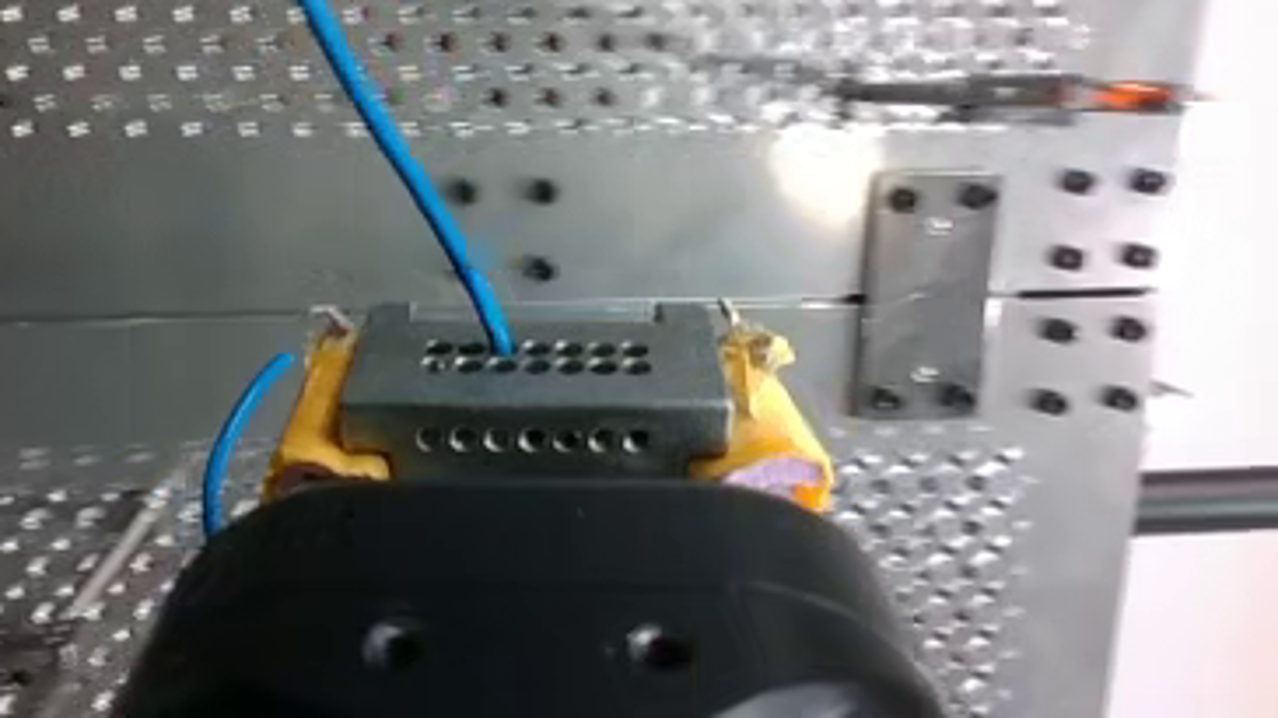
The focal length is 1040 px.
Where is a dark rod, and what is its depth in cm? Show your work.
Position in the image: (1192, 499)
Edges: (1204, 469), (1207, 529)
Size in pixels = √((1207 - 1204)² + (529 - 469)²) = 60 px
Real size ≈ 2.7 cm
Distance from the camera = focal length × real size / size in pixels = 1040 × 2.7 / 60 = 46.8 cm
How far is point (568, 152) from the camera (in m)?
0.40
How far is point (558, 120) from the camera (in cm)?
39.6
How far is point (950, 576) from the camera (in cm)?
45.1
